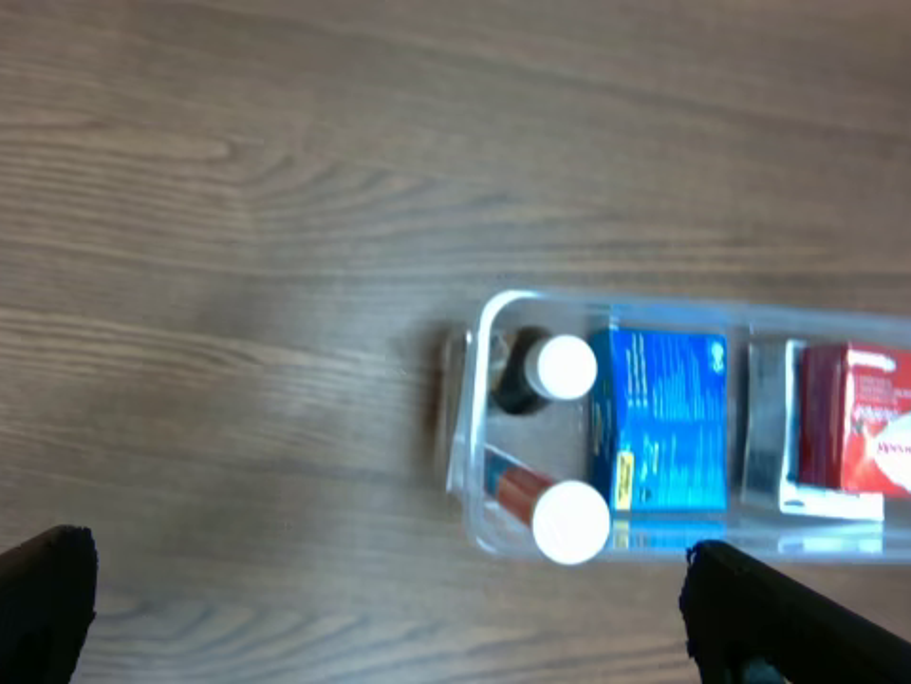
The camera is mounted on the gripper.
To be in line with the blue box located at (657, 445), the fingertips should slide 16.4 cm to the right.
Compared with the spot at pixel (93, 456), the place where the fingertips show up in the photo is lower.
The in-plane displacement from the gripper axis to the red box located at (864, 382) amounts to 27.5 cm to the right and 10.3 cm down.
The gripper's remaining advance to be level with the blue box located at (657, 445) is 23.9 cm.
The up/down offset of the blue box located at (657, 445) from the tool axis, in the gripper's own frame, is 14.8 cm down.
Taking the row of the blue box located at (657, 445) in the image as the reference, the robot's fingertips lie below it.
